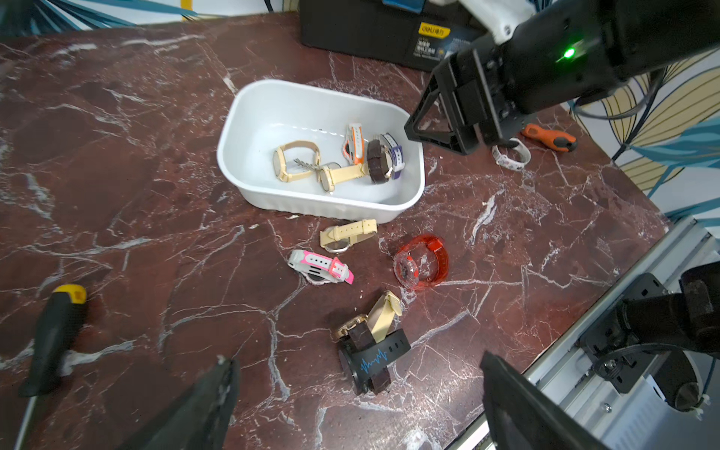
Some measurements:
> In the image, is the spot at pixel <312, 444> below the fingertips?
yes
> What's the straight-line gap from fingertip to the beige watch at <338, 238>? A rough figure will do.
about 21 cm
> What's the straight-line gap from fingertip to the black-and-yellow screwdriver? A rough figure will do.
about 30 cm
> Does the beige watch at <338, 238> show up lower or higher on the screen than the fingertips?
higher
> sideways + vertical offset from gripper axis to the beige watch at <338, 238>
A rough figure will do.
2 cm to the left, 6 cm down
